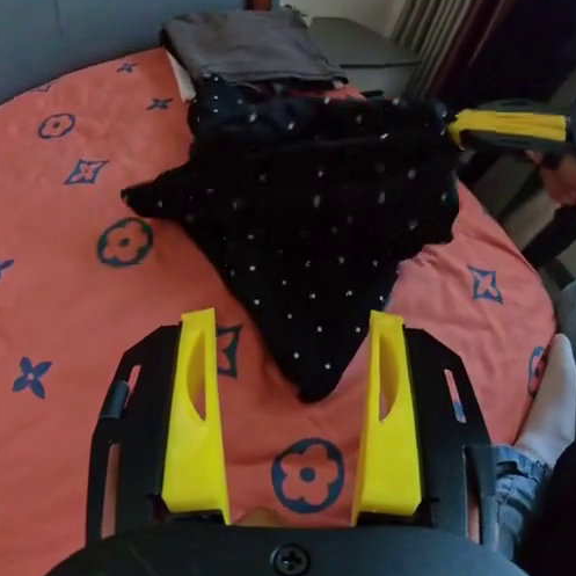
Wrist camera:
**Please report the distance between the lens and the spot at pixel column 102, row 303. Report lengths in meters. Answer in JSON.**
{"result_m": 0.379}

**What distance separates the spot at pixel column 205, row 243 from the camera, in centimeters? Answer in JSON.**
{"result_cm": 44.0}

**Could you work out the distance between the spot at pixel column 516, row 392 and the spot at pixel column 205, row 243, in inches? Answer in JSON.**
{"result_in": 20.9}

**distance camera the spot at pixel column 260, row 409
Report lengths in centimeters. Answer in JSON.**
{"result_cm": 35.0}

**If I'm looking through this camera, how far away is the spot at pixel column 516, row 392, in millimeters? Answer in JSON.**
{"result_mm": 427}

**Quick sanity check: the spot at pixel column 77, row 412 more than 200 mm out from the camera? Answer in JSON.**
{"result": true}

